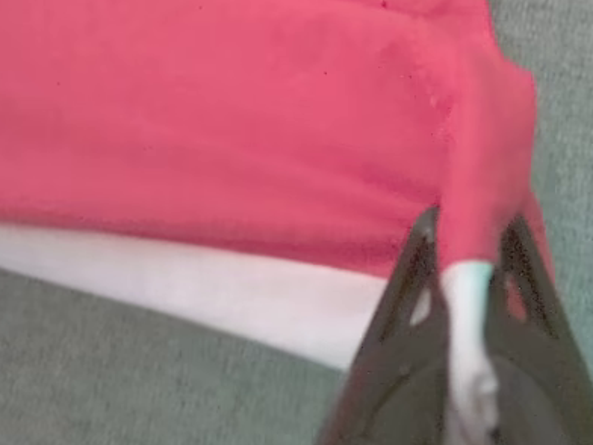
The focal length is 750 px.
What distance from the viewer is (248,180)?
142 millimetres

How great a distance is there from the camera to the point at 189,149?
0.145 meters

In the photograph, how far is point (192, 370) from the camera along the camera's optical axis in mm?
168

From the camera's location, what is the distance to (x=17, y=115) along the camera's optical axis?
156 millimetres

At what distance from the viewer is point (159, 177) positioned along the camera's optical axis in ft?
0.484

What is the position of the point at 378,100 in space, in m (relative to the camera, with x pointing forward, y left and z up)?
(0.134, -0.015, 0.022)

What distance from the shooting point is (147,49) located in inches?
5.94

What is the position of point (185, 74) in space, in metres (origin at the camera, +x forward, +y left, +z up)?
(0.147, 0.020, 0.028)

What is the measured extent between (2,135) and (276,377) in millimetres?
72

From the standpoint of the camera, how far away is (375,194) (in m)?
0.137

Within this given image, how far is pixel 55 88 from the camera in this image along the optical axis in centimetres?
15.5

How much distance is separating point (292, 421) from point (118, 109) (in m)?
0.072

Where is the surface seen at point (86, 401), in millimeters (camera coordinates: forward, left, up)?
(174, 43, -38)

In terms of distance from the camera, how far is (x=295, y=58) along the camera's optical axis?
0.455 ft
